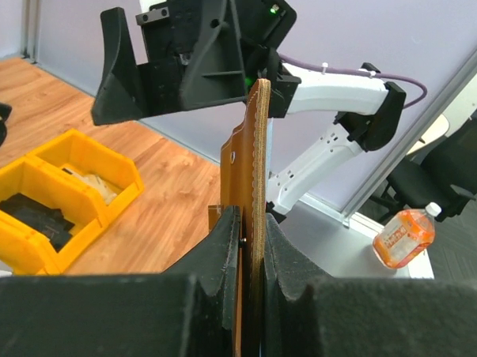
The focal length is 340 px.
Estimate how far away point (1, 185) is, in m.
0.55
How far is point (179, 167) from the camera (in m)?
0.85
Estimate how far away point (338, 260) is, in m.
0.85
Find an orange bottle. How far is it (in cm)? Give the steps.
Location: (405, 238)
Opposite edges: (379, 257), (439, 207)
Span in pixels = √((439 − 379)² + (257 − 207)²) = 78 px
Actual span ≈ 19.9 cm
Distance from the camera = focal length × actual span / span in pixels = 340 × 19.9 / 78 = 86.7 cm
